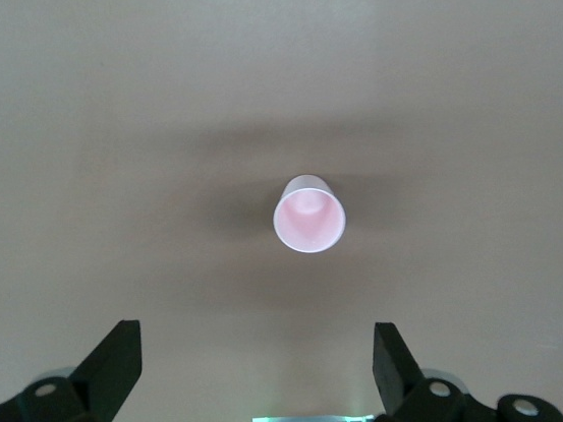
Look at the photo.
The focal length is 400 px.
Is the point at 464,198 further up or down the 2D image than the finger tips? up
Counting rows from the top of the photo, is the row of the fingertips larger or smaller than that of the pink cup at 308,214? larger
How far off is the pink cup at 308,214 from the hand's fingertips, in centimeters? 34.7 centimeters
